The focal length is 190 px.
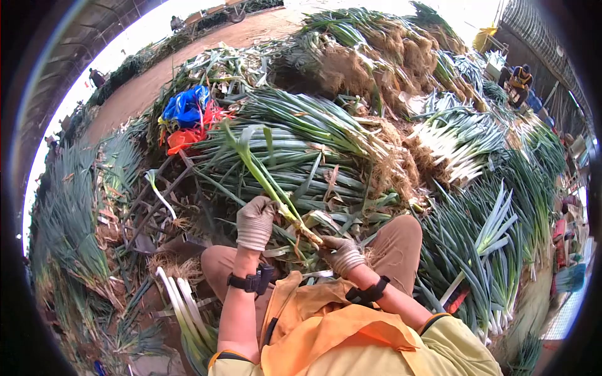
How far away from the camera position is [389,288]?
34.6 cm

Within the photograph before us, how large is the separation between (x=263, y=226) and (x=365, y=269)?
22.7cm

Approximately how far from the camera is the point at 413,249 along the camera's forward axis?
1.588 ft

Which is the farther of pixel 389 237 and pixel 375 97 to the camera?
pixel 375 97

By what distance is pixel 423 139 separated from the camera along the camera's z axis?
1.075 m

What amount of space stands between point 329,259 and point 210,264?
331 mm

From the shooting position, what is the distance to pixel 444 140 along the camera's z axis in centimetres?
104.9

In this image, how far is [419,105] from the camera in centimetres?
136.2

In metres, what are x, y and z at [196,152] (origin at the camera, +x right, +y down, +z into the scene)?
(-0.663, -0.246, 0.990)

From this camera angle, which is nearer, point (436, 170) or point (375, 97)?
point (436, 170)

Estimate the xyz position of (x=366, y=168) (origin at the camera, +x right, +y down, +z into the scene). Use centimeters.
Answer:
(26.2, -11.2, 83.1)

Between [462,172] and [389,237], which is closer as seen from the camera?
[389,237]

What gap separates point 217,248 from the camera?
51.0 cm

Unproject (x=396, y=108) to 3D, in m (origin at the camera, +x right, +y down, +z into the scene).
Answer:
(0.682, -0.654, 1.279)

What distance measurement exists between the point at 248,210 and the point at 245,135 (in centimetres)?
14.2

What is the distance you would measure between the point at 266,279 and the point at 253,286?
4.7 centimetres

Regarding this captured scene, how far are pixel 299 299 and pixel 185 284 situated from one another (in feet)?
1.888

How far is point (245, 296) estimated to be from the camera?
0.314m

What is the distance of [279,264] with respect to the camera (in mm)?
867

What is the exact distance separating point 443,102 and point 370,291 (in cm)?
168.0

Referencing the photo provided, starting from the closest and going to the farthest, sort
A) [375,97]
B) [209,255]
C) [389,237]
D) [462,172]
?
1. [209,255]
2. [389,237]
3. [462,172]
4. [375,97]

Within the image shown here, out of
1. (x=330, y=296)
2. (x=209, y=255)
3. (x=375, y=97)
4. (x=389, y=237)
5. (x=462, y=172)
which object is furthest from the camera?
(x=375, y=97)

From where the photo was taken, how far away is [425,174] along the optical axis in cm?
105.6
